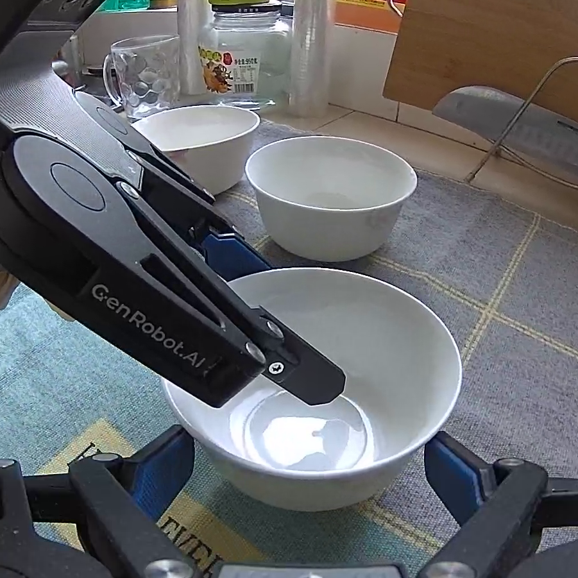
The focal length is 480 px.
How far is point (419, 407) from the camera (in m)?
0.167
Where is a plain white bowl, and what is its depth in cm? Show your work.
Pixel: (321, 215)
Edges: (256, 193), (402, 204)
Size in pixels = √((402 - 256)² + (204 - 193)²) = 146 px
Real size ≈ 8.6 cm
Distance = focal length · real size / size in pixels = 480 · 8.6 / 146 = 28.3 cm
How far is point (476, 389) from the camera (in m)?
0.244
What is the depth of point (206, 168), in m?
0.327
